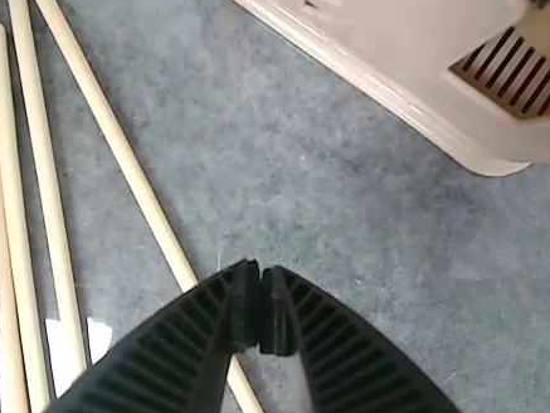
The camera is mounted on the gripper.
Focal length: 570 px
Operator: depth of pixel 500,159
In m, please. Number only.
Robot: 0.180
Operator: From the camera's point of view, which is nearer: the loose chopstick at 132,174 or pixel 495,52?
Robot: pixel 495,52
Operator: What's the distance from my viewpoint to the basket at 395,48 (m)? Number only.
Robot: 0.137
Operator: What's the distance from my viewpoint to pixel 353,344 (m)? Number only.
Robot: 0.103
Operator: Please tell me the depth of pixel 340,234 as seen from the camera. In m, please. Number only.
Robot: 0.189
